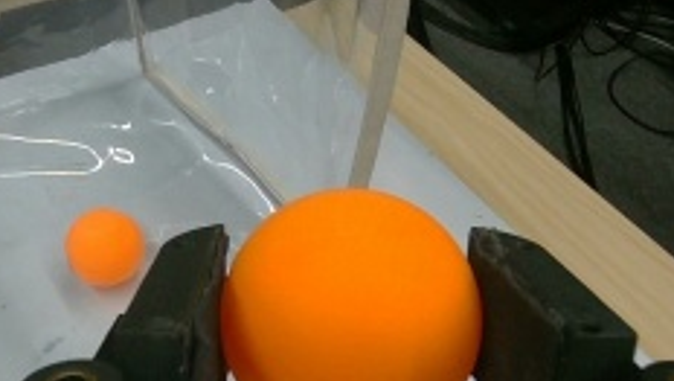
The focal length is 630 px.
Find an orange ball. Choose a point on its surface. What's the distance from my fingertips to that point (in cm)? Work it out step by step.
Where the fingertips would meet: pixel (345, 277), depth ≈ 11.2 cm
Orange ball: pixel (106, 245), depth ≈ 31.6 cm
Forward = object depth - fingertip depth = 31.6 - 11.2 = 20.4 cm
Right of the fingertips ≈ -10.3 cm
Down from the fingertips ≈ -0.4 cm
Total distance = √(forward² + right² + down²) = √(20.4² + (-10.3)² + (-0.4)²) = 22.9 cm
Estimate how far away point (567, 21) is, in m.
1.543
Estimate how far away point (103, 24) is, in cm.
41.8
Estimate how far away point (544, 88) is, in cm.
148.8
